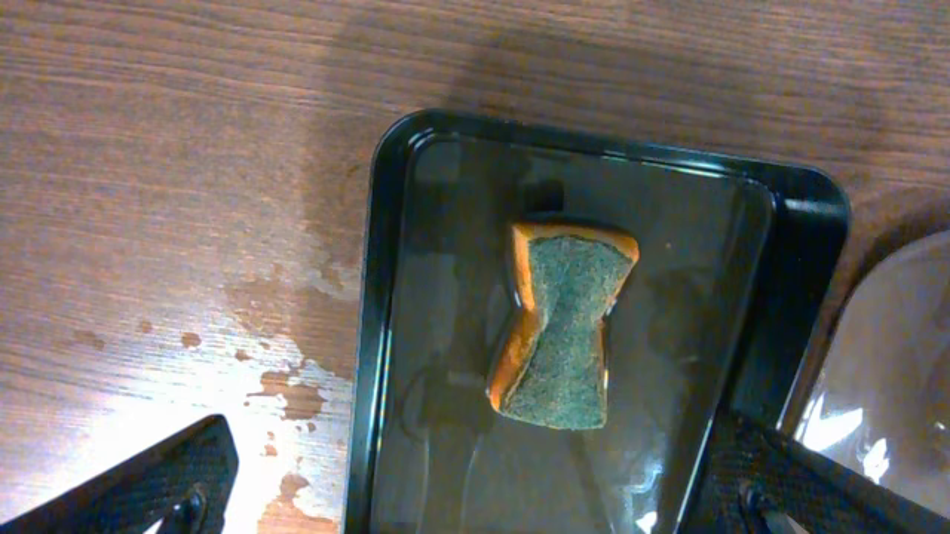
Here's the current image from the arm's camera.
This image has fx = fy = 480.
<question>sideways offset the narrow black tray at (x=736, y=221) vs gripper
(A) left: 12.3 centimetres
(B) right: 12.3 centimetres</question>
<answer>B</answer>
<question>left/right distance from the fingertips to the sponge at (x=575, y=260)
(A) left: 4.2 centimetres
(B) right: 4.2 centimetres</question>
<answer>B</answer>
